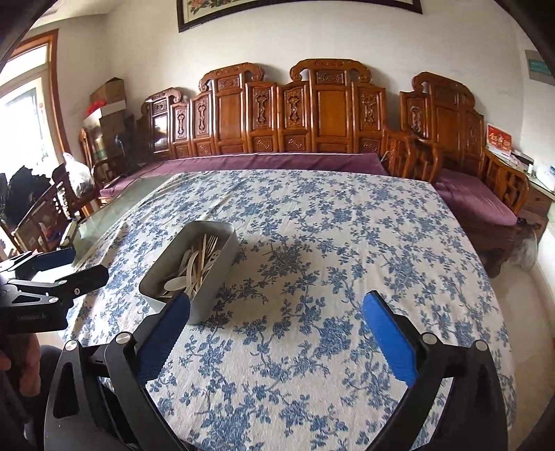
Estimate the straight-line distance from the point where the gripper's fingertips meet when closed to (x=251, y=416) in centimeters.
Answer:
19.8

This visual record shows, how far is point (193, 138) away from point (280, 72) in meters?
0.829

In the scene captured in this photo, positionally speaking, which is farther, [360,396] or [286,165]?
[286,165]

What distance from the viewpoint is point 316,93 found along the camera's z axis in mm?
1126

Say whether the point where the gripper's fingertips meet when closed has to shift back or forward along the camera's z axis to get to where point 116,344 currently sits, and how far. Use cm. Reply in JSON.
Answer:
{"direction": "back", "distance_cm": 7.2}

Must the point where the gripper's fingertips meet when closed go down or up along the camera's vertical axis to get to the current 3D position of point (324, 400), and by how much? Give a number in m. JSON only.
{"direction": "down", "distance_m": 0.168}

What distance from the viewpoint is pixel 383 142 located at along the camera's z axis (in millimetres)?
1104

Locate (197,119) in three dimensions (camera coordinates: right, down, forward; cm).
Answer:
(-61.3, -89.0, 140.7)

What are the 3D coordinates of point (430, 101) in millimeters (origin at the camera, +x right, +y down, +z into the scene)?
(989, -853, 896)

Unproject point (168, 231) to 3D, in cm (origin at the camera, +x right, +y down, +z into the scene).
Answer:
(-28.8, -0.7, 52.2)

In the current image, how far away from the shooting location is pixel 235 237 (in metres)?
0.410

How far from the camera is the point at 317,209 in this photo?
21.10 inches

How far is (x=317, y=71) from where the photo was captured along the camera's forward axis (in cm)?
104.7

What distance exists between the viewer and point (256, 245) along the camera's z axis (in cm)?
44.6

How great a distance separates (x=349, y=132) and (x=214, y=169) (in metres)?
0.862

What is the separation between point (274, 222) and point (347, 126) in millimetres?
1021

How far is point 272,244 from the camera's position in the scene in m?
0.444

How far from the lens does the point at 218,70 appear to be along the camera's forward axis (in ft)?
3.868

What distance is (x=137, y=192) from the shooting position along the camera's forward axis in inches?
31.53

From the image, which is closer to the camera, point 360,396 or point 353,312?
point 360,396

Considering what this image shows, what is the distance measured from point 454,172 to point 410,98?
548 millimetres

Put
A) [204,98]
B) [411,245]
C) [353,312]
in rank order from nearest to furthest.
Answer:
1. [353,312]
2. [411,245]
3. [204,98]

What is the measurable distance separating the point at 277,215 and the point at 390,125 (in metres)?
1.131

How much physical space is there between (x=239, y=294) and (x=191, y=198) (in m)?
0.439

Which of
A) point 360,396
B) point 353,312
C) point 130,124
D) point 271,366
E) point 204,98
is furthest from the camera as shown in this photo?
point 130,124

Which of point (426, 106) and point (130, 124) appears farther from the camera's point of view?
point (130, 124)

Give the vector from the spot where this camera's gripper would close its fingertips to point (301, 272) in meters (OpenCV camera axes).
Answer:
(0.044, 0.031, 0.248)
